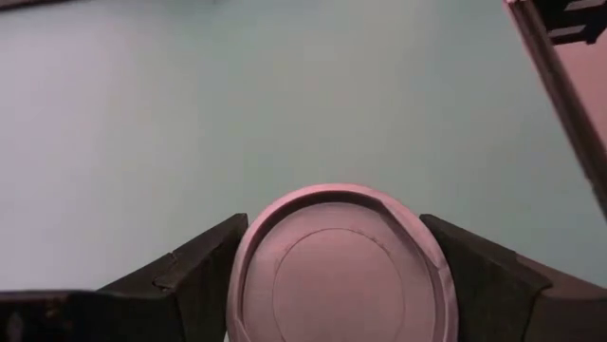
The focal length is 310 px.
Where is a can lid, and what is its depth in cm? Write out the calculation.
Location: (342, 278)
Endpoints: (234, 263), (446, 263)
Span in the image = 446 − 234 = 212 px
Physical span ≈ 6.1 cm
Distance from the camera = focal length × physical span ÷ span in the image = 310 × 6.1 ÷ 212 = 8.9 cm
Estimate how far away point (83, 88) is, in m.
0.31
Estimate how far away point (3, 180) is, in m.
0.28
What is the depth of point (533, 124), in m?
0.23
